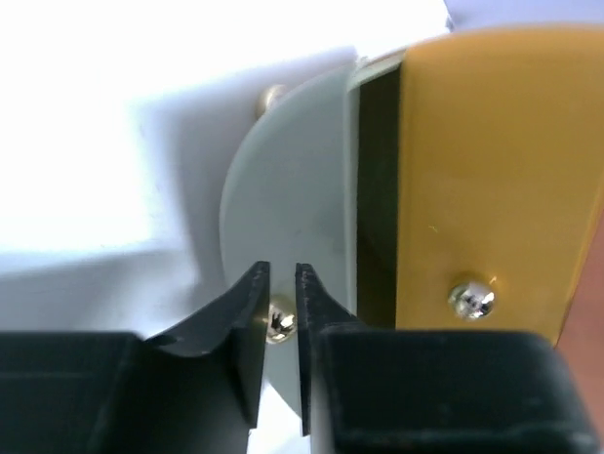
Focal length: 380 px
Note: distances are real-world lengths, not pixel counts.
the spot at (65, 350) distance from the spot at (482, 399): 4.4 cm
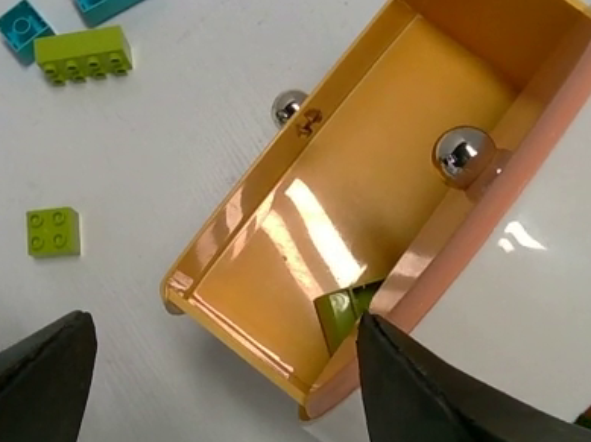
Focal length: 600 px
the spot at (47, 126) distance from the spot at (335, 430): 33.5 cm
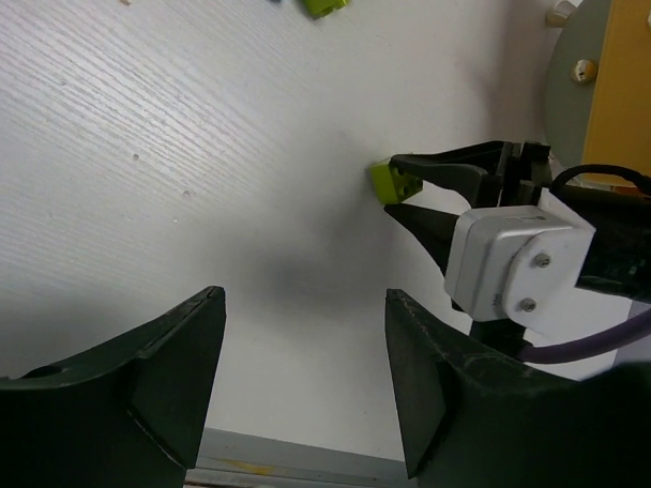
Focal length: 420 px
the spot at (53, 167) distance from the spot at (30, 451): 19.2 cm
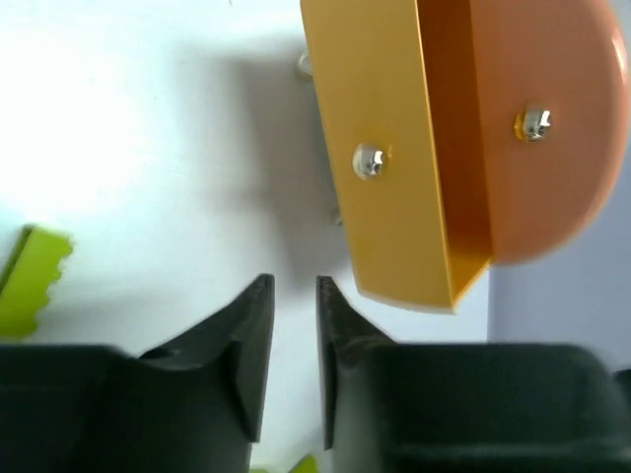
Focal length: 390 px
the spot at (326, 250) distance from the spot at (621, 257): 57.1 cm
